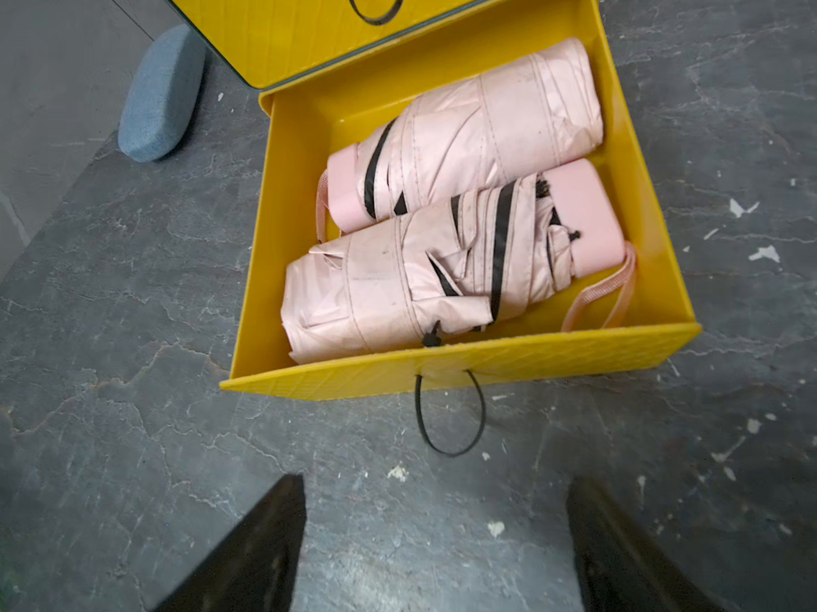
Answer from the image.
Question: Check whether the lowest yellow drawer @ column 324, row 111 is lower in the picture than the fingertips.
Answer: No

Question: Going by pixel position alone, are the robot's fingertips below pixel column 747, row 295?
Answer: Yes

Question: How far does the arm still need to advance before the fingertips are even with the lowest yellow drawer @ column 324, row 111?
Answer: 23.3cm

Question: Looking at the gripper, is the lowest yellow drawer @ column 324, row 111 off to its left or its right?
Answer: Left

